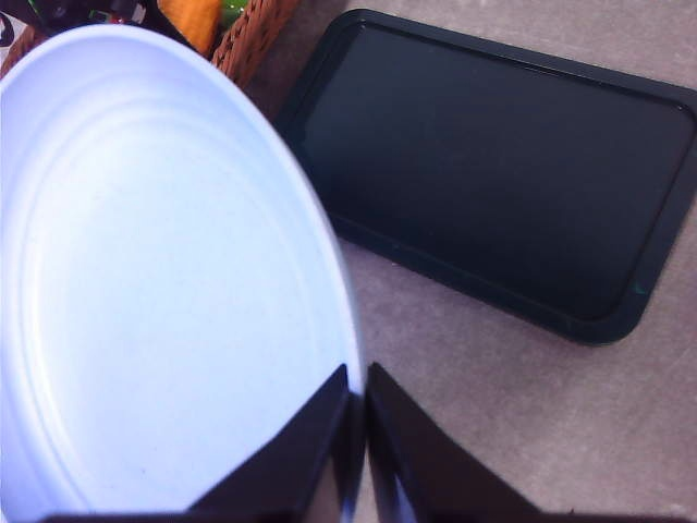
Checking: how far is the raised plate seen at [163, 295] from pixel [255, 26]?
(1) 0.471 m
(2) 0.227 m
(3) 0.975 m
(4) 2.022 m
2
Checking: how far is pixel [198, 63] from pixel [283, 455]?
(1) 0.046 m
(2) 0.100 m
2
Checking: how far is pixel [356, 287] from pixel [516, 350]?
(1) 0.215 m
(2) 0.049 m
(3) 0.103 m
3
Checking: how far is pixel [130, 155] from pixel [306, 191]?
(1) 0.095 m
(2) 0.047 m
1
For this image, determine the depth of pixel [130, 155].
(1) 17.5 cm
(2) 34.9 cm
1
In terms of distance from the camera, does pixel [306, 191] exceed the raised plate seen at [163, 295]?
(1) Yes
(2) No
2
